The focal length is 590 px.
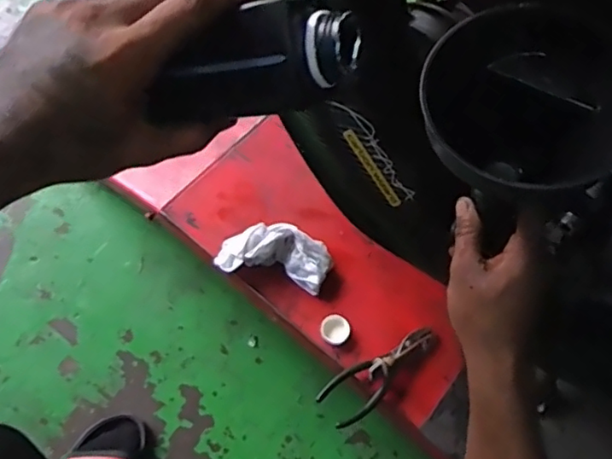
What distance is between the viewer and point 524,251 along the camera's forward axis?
17.63 inches

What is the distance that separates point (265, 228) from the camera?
854 millimetres

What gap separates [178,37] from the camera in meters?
0.290

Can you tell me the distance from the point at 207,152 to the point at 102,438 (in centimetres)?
46.5

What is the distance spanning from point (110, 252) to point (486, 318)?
751mm

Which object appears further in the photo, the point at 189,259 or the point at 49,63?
the point at 189,259

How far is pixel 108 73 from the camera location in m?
0.284

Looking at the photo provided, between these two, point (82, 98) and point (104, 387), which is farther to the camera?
point (104, 387)

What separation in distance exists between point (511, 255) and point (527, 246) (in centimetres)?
1.6

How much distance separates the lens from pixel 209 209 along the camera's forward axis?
0.910 metres

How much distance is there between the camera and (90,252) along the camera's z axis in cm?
101.8

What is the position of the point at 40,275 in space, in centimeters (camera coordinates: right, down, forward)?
(-45.4, 7.8, 100.1)

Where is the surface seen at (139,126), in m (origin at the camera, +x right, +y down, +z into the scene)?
(-0.089, -0.055, 0.315)

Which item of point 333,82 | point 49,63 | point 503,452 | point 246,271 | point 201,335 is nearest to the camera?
point 49,63

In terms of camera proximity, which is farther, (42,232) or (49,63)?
(42,232)

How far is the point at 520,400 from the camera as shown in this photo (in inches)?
17.45

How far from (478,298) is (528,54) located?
17.8cm

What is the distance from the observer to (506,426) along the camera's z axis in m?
0.425

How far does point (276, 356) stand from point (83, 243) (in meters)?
0.394

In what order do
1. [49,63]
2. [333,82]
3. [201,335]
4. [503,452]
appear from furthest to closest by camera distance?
[201,335]
[503,452]
[333,82]
[49,63]

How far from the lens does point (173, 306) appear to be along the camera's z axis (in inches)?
38.60

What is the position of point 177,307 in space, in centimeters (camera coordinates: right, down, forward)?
(-21.5, 13.1, 98.2)

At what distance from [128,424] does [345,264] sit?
401 mm
